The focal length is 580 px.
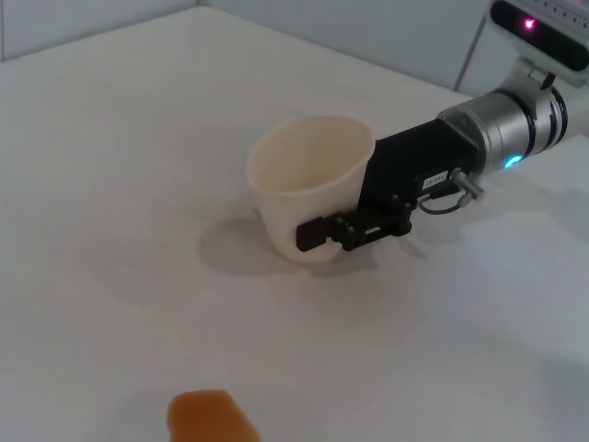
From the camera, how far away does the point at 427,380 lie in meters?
0.337

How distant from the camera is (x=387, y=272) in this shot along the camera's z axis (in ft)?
1.371

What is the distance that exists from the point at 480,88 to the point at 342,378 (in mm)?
600

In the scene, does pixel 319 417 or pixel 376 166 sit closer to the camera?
pixel 319 417

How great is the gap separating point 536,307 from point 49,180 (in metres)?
0.356

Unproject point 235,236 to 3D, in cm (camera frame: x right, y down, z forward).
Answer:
(-4.1, 1.1, 40.8)

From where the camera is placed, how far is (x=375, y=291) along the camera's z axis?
395mm

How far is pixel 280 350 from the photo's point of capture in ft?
1.076

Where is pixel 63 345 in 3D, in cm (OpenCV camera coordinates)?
(-11.6, 6.2, 29.4)

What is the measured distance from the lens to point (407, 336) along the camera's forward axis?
0.365 m

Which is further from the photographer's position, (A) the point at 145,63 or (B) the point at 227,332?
(A) the point at 145,63

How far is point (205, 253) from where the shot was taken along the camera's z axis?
383mm

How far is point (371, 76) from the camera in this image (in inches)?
31.04

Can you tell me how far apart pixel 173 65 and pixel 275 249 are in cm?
32.7

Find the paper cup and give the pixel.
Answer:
(306, 190)

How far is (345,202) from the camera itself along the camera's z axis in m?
0.365

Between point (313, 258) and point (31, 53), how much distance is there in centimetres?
37.0

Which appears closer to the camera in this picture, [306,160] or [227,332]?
[227,332]
